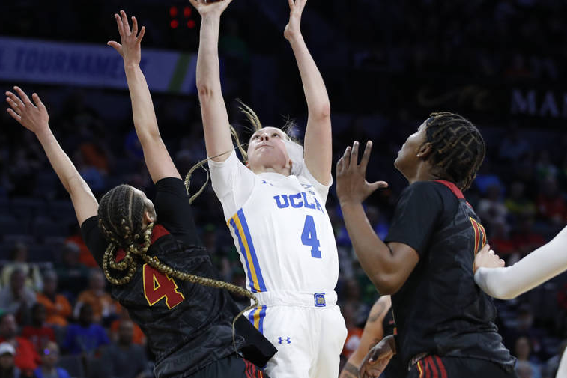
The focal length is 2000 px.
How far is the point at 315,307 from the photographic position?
9536mm

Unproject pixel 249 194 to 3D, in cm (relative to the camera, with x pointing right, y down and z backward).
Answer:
(-17, 3, -982)

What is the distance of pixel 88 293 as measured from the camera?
23007mm

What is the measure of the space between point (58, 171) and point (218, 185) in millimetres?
781

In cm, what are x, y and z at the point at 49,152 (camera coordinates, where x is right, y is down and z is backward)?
(-116, -18, -991)

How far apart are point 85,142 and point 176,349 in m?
20.7

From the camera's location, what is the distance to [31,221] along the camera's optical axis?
2597 cm

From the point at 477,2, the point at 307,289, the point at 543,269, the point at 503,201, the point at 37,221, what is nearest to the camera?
the point at 543,269

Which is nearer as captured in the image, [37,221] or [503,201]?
[37,221]

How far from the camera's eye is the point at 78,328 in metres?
22.1

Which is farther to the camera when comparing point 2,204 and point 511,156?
point 511,156

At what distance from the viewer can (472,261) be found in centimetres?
773

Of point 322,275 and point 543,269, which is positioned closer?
point 543,269

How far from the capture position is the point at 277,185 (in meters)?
10.0

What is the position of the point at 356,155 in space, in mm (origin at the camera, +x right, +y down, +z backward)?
(270, -125, -7411)

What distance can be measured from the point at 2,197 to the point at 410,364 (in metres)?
19.3

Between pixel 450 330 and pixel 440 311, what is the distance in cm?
8

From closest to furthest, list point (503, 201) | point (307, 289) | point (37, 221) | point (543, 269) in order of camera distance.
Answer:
point (543, 269)
point (307, 289)
point (37, 221)
point (503, 201)

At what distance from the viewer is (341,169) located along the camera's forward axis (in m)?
7.46

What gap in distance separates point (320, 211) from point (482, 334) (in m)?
2.56

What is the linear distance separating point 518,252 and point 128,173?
233 inches

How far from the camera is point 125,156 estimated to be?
100ft

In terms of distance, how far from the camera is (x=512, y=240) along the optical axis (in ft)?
101
